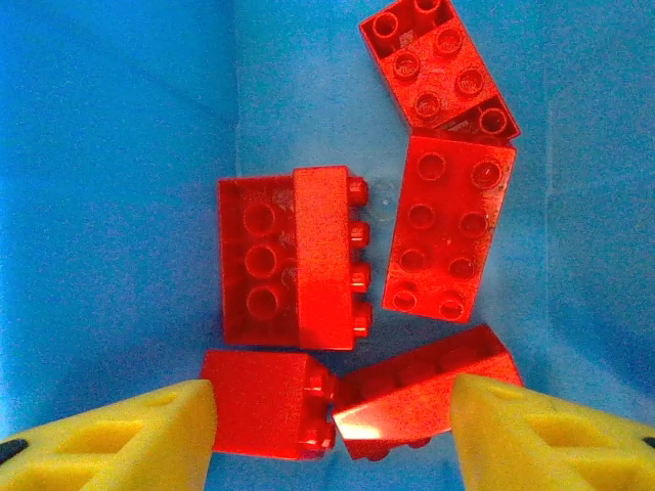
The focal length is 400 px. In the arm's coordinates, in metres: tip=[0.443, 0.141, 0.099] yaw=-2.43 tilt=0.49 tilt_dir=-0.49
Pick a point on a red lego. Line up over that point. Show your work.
Red lego: at (392, 404)
Spot straight below the gripper: (358, 349)
Offset right in the image ~ 0.011 m
Offset up in the image ~ -0.019 m
Image right, in the arm's axes = (cos(yaw), sin(yaw)) = (cos(-2.43), sin(-2.43)) = (-0.757, -0.653)
Image up, in the arm's axes = (-sin(yaw), cos(yaw)) = (0.653, -0.757)
Move = offset right * image right + offset up * image up = 0.011 * (-0.757, -0.653) + (-0.019) * (0.653, -0.757) = (-0.021, 0.007) m
New position = tip + move = (0.443, 0.141) + (-0.021, 0.007) = (0.422, 0.148) m
Length of the move = sqrt((-0.021)**2 + 0.007**2) = 0.022 m
Lined up before moving (within 0.02 m)? 0.022 >= 0.02, so no
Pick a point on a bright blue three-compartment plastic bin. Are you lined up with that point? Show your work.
Bright blue three-compartment plastic bin: at (135, 102)
Spot straight below the gripper: (358, 349)
Offset right in the image ~ -0.055 m
Offset up in the image ~ 0.077 m
Image right, in the arm's axes = (cos(yaw), sin(yaw)) = (cos(-2.43), sin(-2.43)) = (-0.757, -0.653)
Image up, in the arm's axes = (-sin(yaw), cos(yaw)) = (0.653, -0.757)
Move = offset right * image right + offset up * image up = -0.055 * (-0.757, -0.653) + 0.077 * (0.653, -0.757) = (0.092, -0.022) m
New position = tip + move = (0.443, 0.141) + (0.092, -0.022) = (0.535, 0.119) m
Length of the move = sqrt(0.092**2 + (-0.022)**2) = 0.095 m
Lined up (within 0.02 m)? 0.095 >= 0.02, so no
